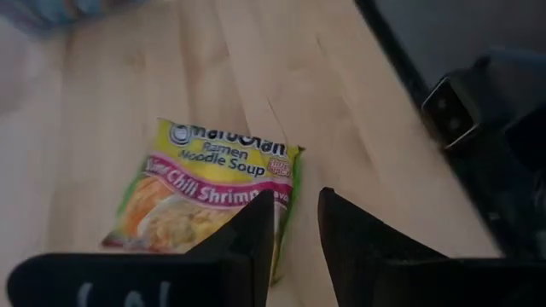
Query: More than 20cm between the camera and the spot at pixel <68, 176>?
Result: yes
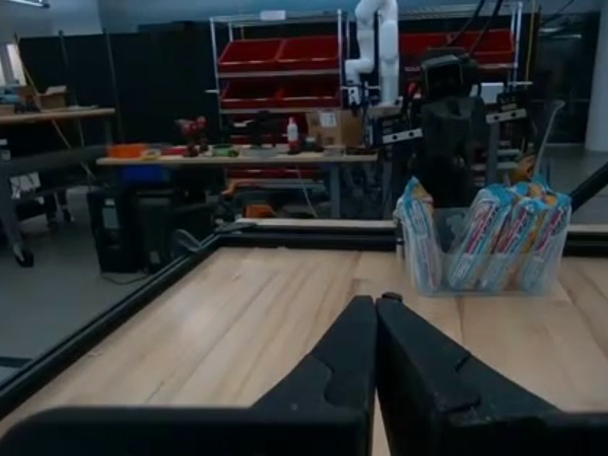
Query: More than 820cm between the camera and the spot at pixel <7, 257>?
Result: no
